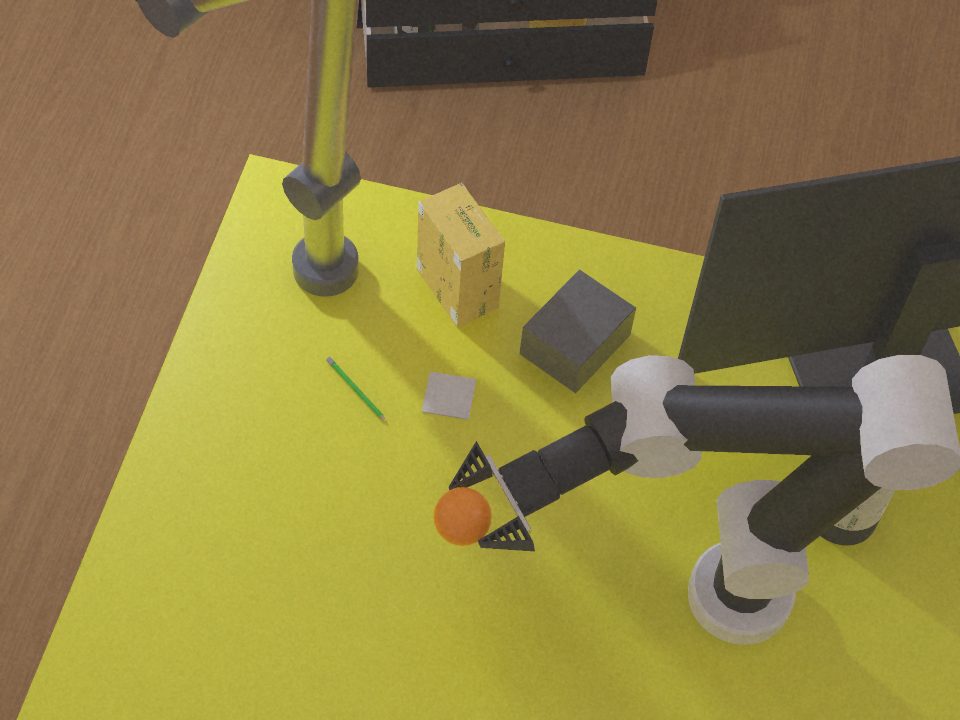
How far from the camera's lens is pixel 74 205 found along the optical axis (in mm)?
3198

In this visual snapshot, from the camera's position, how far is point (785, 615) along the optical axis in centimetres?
204.2

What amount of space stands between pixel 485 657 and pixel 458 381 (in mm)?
375

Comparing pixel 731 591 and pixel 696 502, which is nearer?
pixel 731 591

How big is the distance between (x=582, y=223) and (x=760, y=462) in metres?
1.119

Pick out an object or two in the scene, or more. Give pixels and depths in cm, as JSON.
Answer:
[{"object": "box", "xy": [459, 254], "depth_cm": 215.9}, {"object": "pencil", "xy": [355, 388], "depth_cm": 221.3}]

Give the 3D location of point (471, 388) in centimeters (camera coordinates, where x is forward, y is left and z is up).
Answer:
(222.5, 1.1, -3.6)

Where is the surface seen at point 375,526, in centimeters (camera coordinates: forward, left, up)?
(211.7, 12.6, -20.1)

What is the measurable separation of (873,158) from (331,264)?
1460mm

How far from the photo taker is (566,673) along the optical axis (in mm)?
2027

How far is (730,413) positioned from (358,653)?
529 mm

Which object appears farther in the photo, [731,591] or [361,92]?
[361,92]

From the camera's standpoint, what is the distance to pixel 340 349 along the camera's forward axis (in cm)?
225.1

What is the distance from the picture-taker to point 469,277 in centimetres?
219.4

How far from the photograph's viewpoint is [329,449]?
2.171m

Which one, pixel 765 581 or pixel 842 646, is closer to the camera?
pixel 765 581

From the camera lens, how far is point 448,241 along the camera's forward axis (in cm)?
216.9

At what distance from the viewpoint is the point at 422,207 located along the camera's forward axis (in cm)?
219.7
